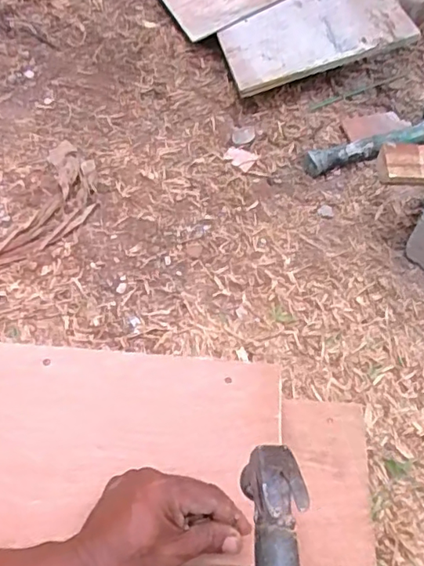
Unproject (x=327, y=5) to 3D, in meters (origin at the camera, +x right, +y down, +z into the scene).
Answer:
(0.214, -0.514, 1.032)

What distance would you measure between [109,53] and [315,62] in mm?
406

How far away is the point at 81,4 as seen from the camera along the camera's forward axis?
1.19 m

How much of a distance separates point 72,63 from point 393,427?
84.9 centimetres

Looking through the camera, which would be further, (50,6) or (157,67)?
(50,6)

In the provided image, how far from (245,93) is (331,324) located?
1.454 ft

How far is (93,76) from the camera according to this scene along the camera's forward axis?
3.407 feet

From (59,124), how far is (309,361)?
0.58 m

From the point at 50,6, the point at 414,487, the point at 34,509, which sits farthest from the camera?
the point at 50,6

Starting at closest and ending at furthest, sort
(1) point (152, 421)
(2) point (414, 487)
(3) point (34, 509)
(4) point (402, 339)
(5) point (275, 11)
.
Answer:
(3) point (34, 509), (1) point (152, 421), (2) point (414, 487), (4) point (402, 339), (5) point (275, 11)

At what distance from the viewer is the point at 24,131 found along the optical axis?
95.4 cm

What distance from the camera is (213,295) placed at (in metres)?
0.78

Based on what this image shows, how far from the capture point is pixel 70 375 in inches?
21.52

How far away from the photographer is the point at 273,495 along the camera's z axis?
0.948ft

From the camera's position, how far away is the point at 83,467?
49.5 cm

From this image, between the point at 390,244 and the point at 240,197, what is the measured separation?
239 mm

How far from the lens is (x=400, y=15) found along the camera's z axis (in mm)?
962

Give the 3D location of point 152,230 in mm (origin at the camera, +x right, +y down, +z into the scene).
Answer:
(-88, -79, 837)

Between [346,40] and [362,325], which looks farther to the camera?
[346,40]

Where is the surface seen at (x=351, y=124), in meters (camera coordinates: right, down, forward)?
(0.248, -0.282, 0.989)

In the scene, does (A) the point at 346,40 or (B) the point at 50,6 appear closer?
(A) the point at 346,40

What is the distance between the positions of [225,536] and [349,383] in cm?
33.2

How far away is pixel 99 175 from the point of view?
0.89m
